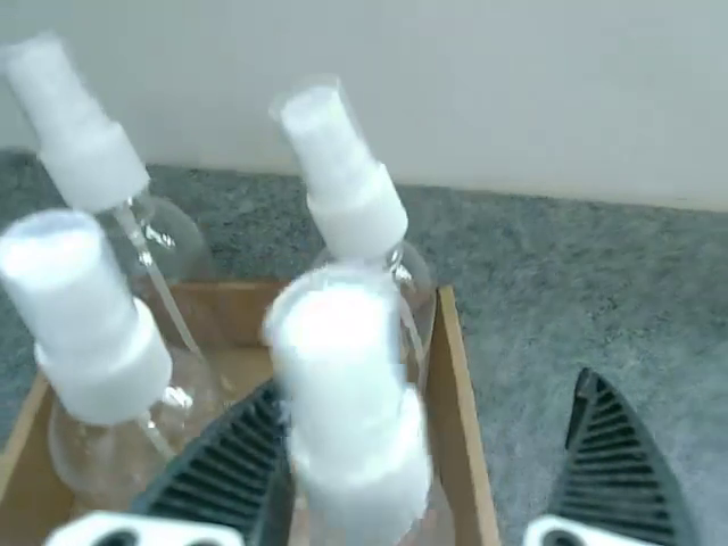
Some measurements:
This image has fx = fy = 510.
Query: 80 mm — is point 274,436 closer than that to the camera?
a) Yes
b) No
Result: b)
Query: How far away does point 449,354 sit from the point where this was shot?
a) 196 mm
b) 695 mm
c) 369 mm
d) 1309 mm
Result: a)
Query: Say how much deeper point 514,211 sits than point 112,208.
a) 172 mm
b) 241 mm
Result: a)
